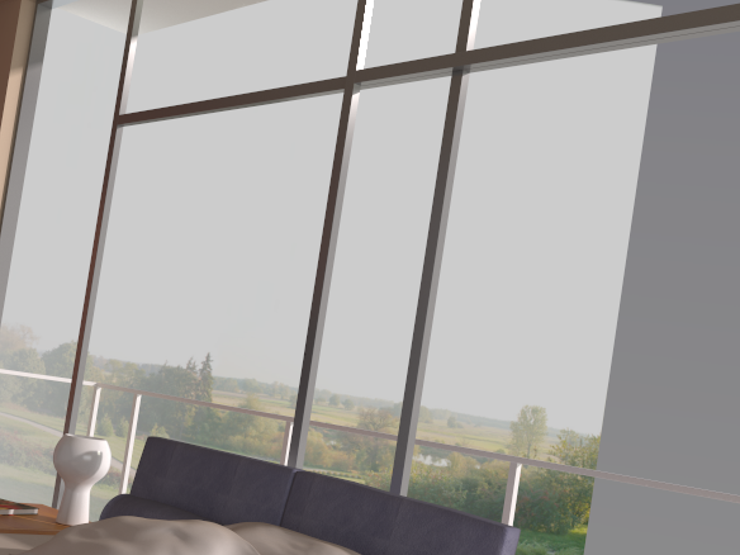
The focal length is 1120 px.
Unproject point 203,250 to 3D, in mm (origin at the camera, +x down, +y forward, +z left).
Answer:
(-566, 23067, 3434)

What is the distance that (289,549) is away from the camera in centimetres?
304

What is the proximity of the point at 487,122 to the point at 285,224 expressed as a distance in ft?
15.4

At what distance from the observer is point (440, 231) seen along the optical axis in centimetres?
388

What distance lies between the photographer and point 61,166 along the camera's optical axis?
2294 cm

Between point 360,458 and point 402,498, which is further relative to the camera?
point 360,458

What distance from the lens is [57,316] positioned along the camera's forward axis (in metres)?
22.6

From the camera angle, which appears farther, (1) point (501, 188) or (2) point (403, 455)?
(1) point (501, 188)

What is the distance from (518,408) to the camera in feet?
76.8

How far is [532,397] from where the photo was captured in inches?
924

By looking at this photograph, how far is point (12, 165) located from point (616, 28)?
380 cm

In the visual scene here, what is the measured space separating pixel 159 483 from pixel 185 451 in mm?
162

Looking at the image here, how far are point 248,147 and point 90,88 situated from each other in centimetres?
351

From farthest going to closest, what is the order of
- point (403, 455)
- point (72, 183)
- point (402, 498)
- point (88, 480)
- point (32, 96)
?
point (72, 183), point (32, 96), point (88, 480), point (403, 455), point (402, 498)

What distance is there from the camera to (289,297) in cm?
2316

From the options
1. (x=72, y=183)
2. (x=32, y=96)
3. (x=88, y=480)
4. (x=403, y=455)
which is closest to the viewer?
(x=403, y=455)

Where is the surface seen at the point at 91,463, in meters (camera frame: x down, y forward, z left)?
(0.70, 4.13, 1.05)

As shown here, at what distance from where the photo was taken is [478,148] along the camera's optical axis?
2386cm

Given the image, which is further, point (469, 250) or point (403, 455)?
point (469, 250)

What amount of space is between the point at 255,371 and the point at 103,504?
4139 mm

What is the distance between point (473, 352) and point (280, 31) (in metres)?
7.78

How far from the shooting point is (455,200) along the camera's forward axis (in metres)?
23.7

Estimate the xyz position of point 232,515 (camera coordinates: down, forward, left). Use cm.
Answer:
(78, 362, 45)
